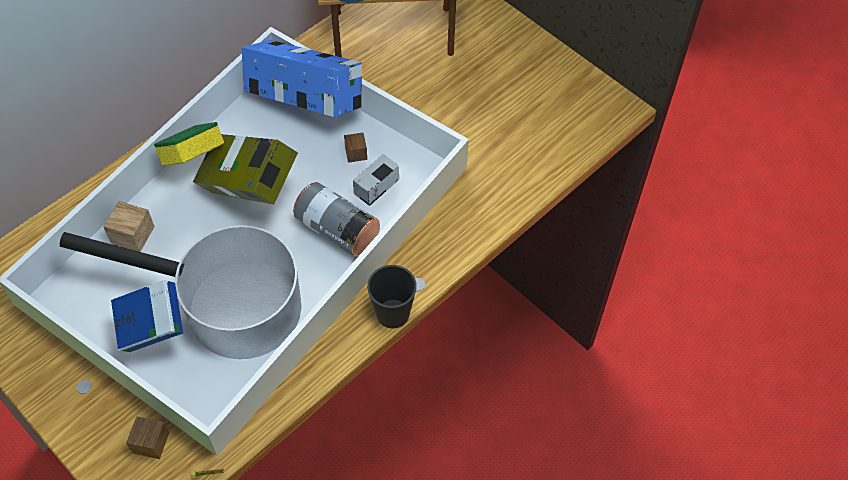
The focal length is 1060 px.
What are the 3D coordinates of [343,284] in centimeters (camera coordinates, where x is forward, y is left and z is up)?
(150.5, 11.5, -6.3)

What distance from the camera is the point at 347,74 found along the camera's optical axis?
64.11 inches

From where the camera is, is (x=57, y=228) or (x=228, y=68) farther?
(x=228, y=68)

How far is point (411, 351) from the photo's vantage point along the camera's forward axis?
8.246ft

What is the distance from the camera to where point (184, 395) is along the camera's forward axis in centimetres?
148.4

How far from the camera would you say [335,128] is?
173.8 centimetres

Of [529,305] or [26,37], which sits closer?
[26,37]

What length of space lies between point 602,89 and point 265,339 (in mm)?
725

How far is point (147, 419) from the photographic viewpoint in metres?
1.426

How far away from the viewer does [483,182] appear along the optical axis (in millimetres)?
1686

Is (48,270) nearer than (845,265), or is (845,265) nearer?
(48,270)

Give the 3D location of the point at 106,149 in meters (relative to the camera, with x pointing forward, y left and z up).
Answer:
(1.879, 0.565, 0.161)

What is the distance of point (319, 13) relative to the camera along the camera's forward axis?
2083 mm

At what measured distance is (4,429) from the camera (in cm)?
240.2

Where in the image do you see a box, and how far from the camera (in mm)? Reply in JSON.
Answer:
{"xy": [246, 168], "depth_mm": 1549}

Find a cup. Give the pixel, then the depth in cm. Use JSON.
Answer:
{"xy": [392, 292], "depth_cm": 155.3}

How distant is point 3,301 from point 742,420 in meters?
1.637

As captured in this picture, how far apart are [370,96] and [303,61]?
128mm

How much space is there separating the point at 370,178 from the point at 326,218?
0.109 meters
